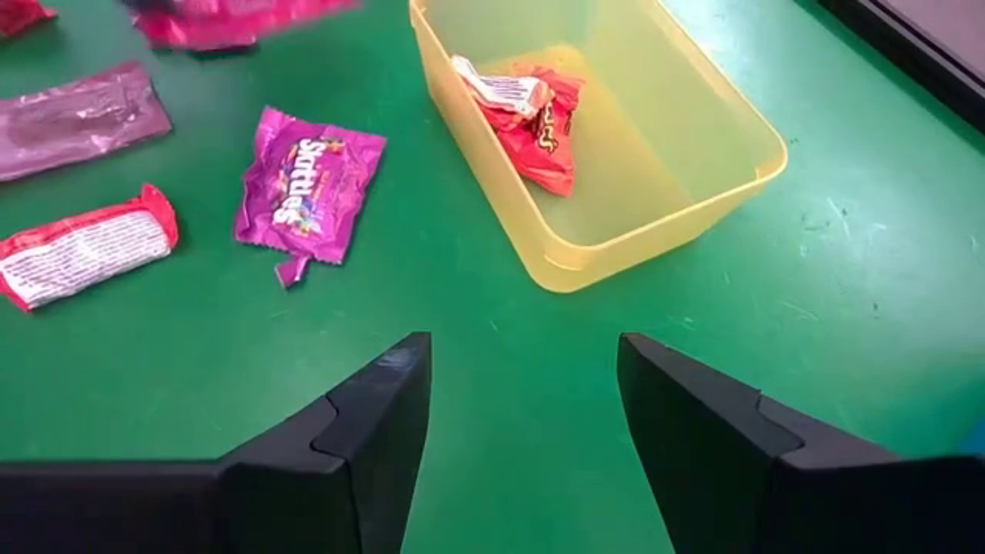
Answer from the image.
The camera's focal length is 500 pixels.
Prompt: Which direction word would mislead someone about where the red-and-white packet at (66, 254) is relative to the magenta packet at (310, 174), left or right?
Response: Right.

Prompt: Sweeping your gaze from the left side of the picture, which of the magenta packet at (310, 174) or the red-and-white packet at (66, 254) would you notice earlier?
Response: The red-and-white packet.

